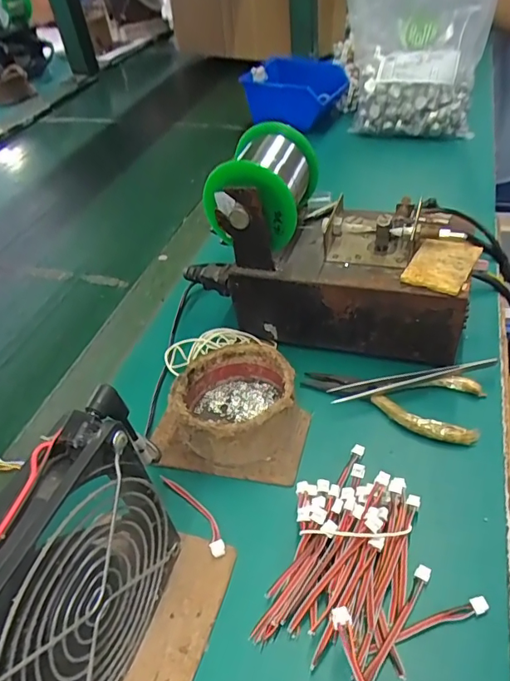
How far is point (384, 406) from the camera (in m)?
0.355
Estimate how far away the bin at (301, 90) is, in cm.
74.7
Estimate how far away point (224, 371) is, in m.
0.323
